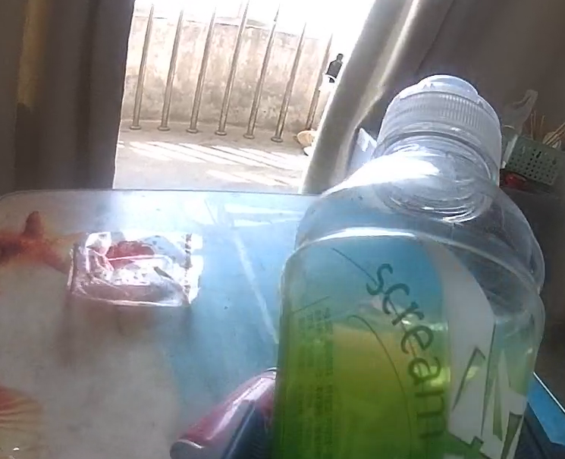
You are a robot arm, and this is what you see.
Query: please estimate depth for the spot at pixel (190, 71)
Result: Approximately 7 feet.
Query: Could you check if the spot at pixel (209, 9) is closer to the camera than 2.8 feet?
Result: No.
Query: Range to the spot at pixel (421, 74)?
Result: Approximately 4 feet.
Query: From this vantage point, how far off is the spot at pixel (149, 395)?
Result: Approximately 1 foot.
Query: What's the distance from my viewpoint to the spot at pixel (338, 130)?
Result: Approximately 5 feet.
